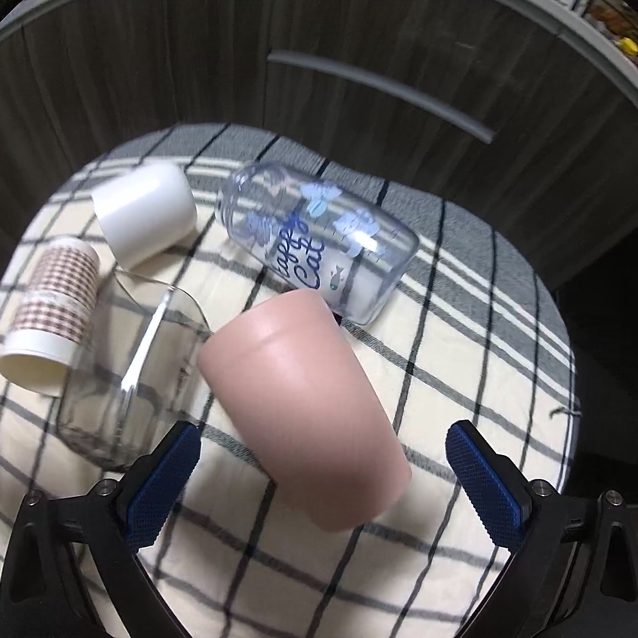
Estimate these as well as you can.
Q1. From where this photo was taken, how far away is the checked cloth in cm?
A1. 21.9

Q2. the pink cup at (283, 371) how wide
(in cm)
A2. 6.3

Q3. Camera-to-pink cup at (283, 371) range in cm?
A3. 12.0

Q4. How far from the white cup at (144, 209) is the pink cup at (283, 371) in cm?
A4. 13.9

